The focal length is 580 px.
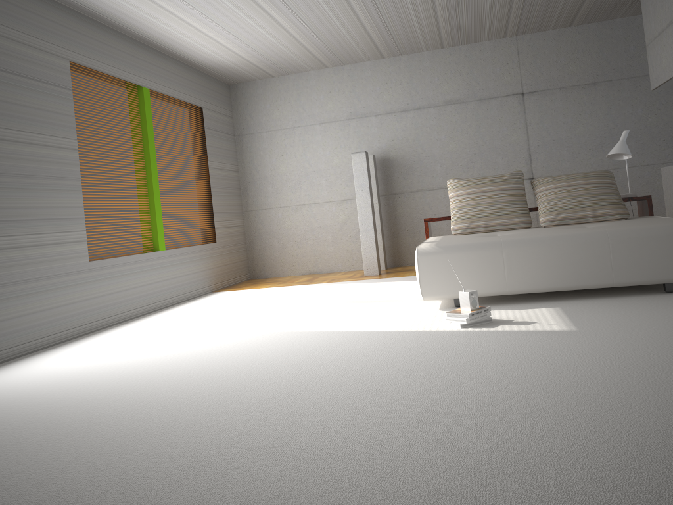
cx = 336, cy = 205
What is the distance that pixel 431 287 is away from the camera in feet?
15.3

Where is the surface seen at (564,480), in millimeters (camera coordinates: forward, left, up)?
(1672, -657, -791)

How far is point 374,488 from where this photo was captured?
1.75 m

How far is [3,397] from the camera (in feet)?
11.0

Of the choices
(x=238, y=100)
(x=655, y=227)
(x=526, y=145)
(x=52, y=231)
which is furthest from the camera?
(x=238, y=100)

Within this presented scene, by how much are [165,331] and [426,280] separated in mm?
2297

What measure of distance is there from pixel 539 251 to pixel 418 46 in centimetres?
467

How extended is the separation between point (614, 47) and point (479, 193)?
3.77 metres

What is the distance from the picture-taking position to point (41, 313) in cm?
486

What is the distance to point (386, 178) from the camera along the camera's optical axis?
876cm

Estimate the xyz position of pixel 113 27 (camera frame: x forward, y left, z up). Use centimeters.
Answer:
(631, 242, 194)

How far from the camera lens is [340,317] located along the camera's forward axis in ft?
15.9

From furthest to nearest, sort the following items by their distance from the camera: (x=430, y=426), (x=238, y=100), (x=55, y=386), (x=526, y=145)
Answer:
(x=238, y=100)
(x=526, y=145)
(x=55, y=386)
(x=430, y=426)

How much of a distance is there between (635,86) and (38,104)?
7.33 meters

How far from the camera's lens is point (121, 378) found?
3511mm

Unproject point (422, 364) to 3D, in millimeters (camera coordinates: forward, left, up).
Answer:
(3088, -459, -843)

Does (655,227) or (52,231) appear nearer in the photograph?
(655,227)

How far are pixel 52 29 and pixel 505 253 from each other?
450 centimetres

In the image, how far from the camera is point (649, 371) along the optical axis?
2.56 m

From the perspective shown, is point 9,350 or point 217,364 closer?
point 217,364

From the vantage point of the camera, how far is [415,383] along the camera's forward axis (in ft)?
9.07

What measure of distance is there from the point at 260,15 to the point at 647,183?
18.4 feet

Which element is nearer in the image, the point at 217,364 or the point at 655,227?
the point at 217,364
